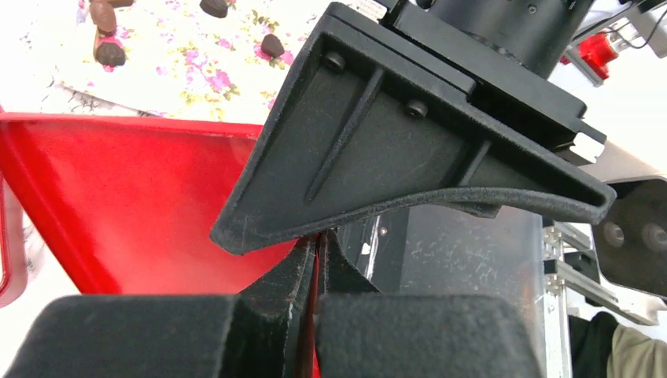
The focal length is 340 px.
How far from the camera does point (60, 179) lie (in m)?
0.18

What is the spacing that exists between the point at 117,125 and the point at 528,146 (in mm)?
161

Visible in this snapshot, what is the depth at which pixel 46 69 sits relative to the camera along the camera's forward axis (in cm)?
34.8

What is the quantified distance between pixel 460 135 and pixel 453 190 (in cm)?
1.8

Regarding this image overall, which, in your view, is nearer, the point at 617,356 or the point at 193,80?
the point at 193,80

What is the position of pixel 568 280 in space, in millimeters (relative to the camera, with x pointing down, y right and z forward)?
(194, 510, 744)

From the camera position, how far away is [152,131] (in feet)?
0.48

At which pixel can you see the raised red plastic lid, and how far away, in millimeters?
[134,197], 174 millimeters

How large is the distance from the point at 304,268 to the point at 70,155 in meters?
0.15

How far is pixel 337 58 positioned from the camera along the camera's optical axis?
103 millimetres

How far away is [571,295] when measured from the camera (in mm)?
828

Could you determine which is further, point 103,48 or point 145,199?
point 103,48

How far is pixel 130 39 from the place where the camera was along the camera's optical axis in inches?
15.67

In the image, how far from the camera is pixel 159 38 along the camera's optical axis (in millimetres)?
417

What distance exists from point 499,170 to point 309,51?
0.221 ft

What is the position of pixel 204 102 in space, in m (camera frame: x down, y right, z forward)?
(-0.113, -0.165, 0.426)

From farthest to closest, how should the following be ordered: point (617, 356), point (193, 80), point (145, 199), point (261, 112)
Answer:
point (617, 356), point (261, 112), point (193, 80), point (145, 199)

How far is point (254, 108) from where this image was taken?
0.46 m
